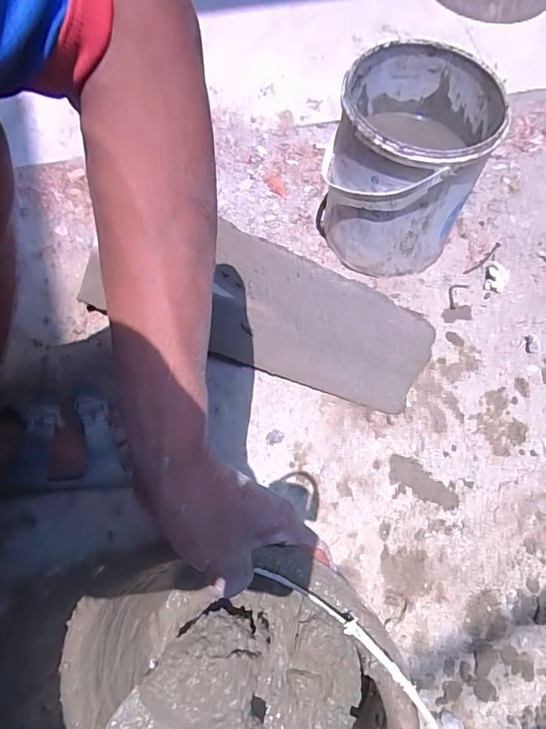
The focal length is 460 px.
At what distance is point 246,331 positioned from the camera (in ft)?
1.903

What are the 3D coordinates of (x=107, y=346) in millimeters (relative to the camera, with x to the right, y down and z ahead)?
(-207, -15, 598)

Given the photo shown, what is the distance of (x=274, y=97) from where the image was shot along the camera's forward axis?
0.834 metres

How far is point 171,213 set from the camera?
0.820ft

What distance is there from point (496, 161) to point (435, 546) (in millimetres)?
614

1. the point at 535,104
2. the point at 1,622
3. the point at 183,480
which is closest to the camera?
the point at 183,480

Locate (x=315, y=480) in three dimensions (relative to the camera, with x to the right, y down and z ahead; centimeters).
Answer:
(5.0, 13.8, 51.6)

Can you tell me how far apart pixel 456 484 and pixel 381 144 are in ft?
1.242

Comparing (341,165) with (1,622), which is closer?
(1,622)

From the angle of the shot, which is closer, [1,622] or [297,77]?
[1,622]

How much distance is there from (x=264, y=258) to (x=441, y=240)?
0.238m

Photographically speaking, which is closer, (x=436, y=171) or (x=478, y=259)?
(x=436, y=171)

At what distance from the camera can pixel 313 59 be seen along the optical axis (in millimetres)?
859

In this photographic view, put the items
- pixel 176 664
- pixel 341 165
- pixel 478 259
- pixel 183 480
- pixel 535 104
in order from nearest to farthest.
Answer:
pixel 183 480 < pixel 176 664 < pixel 341 165 < pixel 478 259 < pixel 535 104

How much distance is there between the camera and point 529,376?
1.890 ft

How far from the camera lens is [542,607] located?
447 mm

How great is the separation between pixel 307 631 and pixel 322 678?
41mm

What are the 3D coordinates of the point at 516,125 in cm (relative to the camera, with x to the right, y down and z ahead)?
(40.8, -38.6, 81.3)

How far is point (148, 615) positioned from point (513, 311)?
57.9 cm

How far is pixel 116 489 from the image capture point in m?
0.521

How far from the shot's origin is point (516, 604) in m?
0.448

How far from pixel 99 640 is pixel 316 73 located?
88.5cm

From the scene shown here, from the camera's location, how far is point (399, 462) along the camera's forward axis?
52.9 centimetres
